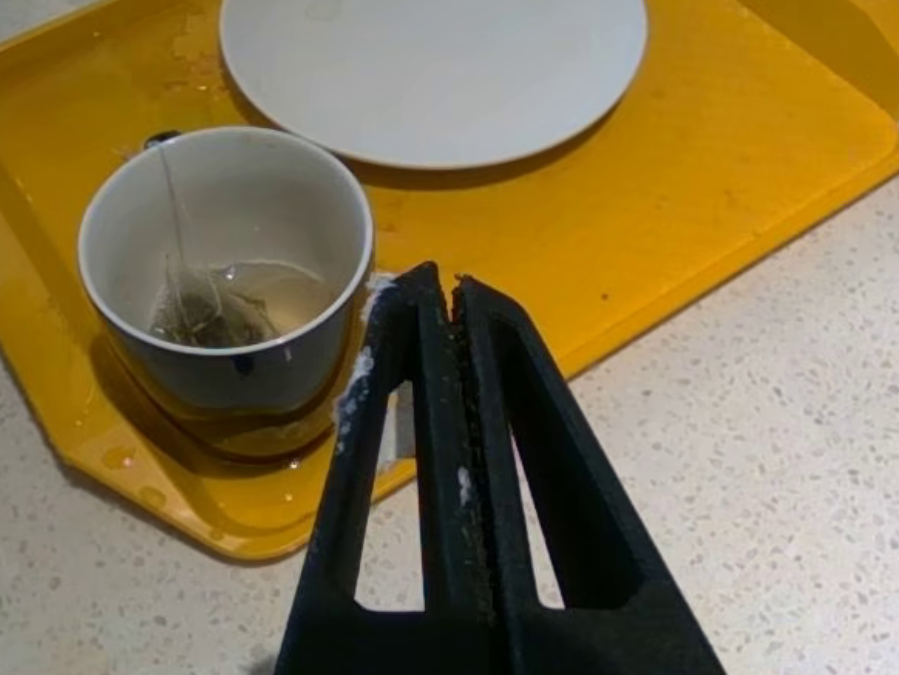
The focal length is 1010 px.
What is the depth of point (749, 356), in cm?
39.5
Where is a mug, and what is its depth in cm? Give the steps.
Pixel: (268, 196)
Opposite edges: (182, 424), (254, 127)
Size in the image = √((254 - 182)² + (424 - 127)²) = 306 px
True size ≈ 9.9 cm
Depth = focal length · true size / size in the image = 1010 · 9.9 / 306 = 32.7 cm
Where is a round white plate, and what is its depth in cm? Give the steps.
Pixel: (433, 27)
Opposite edges: (220, 28), (646, 28)
Size in the image = 646 - 220 = 426 px
True size ≈ 20.2 cm
Depth = focal length · true size / size in the image = 1010 · 20.2 / 426 = 47.9 cm
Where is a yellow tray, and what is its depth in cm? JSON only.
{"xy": [776, 115], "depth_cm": 46.6}
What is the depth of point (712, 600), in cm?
34.0
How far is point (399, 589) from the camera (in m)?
0.346
